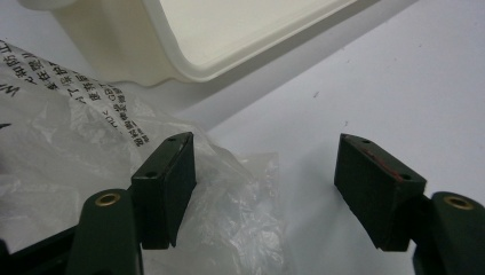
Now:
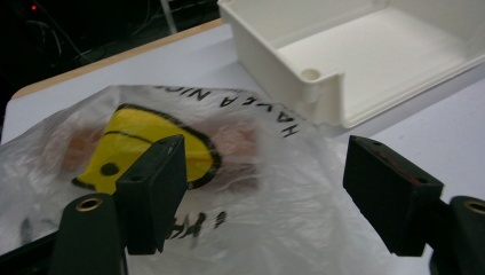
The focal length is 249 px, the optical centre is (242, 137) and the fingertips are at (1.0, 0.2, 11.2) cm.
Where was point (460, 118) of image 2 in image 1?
[404, 55]
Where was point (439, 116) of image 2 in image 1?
[374, 53]
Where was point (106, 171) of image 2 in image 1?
out of view
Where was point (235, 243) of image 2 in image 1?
out of view
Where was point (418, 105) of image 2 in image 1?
[338, 39]
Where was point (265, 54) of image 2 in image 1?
out of view
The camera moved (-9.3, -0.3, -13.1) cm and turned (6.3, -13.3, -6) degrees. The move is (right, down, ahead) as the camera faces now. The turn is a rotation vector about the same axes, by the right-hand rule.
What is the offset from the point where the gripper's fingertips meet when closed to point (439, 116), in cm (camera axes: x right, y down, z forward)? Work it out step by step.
Match in image 1: (374, 53)
Lens distortion: small
Corrected for the turn = (374, 53) rotated by (-6.3, 13.3, 6) degrees = (463, 90)
Disparity in y = 90 - 116 = -26 px
Pixels from centre = 90 - 137 = -47 px
Depth = (focal length * move down - pixels from centre * move ahead) / disparity = (249 * (-0.3) - (-47) * (-13.1)) / (-26) = (-74.7 - 615.7) / (-26) = -690.4 / (-26) = 26.6 cm
Right of the camera: about 21.3 cm
Down from the camera: about -2.3 cm
Offset = (right, down, depth) - fingertips = (21.3, -2.3, 26.6) - (1.0, 0.2, 11.2) = (20.3, -2.5, 15.4) cm
Between the fingers? no
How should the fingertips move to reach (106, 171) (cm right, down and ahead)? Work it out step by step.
Match in image 1: out of view, so can't triangulate
Depth by eye: about 18.1 cm
Right of the camera = (x - centre x) * depth / focal length = (106 - 242) * 18.1 / 249 = -9.9 cm
Down from the camera = (y - centre y) * depth / focal length = (171 - 137) * 18.1 / 249 = 2.5 cm
Offset = (right, down, depth) - fingertips = (-9.9, 2.5, 18.1) - (1.0, 0.2, 11.2) = (-10.9, 2.3, 6.9) cm
Between the fingers? no
